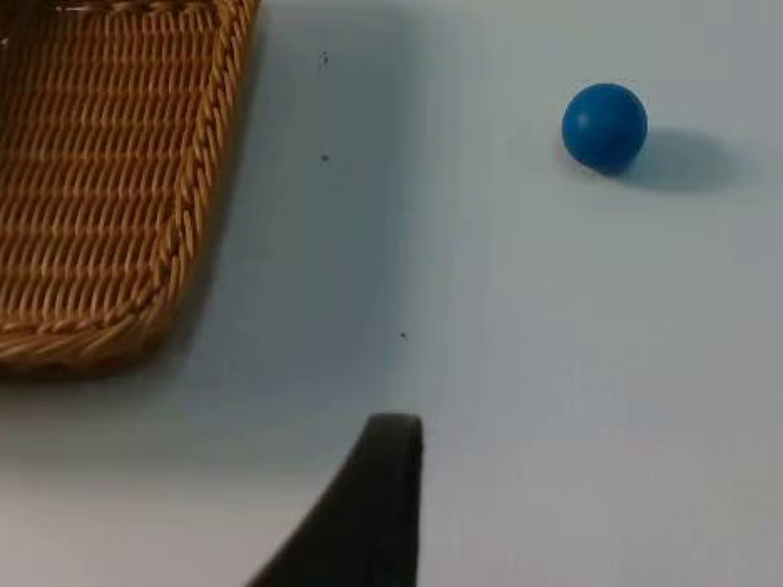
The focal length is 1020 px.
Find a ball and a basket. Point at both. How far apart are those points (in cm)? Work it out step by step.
Ball: pixel (606, 127), depth ≈ 48.5 cm
Basket: pixel (81, 119), depth ≈ 52.8 cm
Gap across the image ≈ 26.5 cm
Depth gap = 52.8 - 48.5 = 4.3 cm
Straight-line distance = √(gap across the image² + depth gap²) = √(26.5² + 4.3²) = 26.8 cm
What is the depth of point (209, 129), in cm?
45.7
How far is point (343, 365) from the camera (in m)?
0.438
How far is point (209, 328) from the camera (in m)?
0.453
